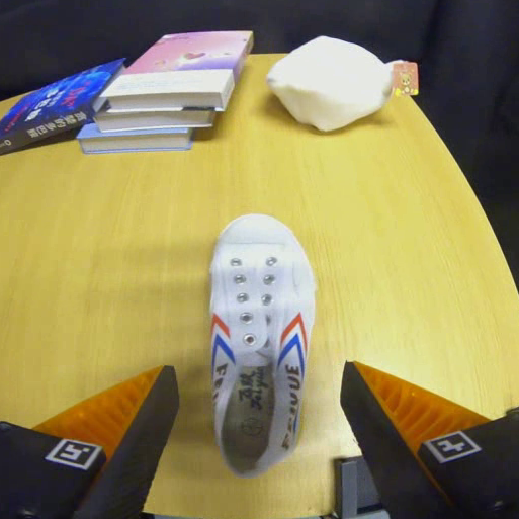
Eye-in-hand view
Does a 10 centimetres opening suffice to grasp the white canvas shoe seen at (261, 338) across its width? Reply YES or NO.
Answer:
YES.
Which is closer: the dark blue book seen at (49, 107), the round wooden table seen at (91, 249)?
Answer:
The round wooden table.
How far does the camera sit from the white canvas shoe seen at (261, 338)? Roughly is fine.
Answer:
0.23 metres.
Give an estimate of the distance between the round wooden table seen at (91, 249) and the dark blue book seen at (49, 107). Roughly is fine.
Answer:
0.31 metres.
